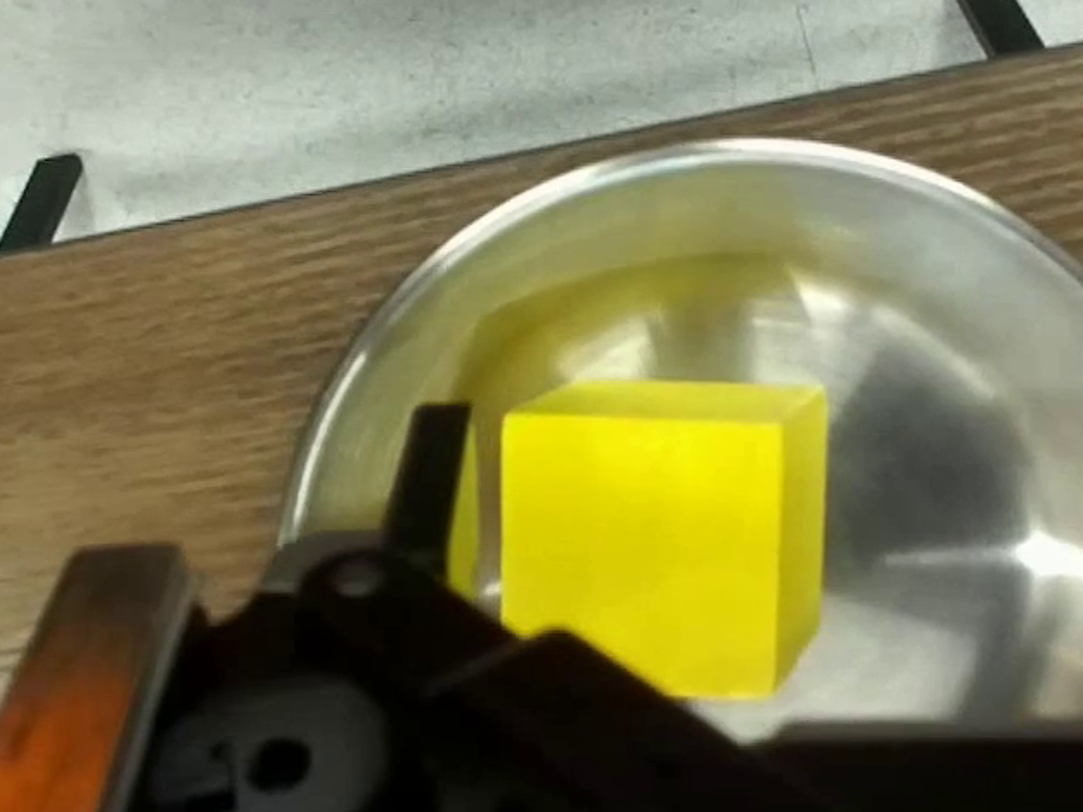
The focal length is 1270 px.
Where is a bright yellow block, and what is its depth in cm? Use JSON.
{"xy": [663, 475], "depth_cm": 17.5}
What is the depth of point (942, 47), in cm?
88.5
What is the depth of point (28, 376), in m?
0.21
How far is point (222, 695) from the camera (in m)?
0.11
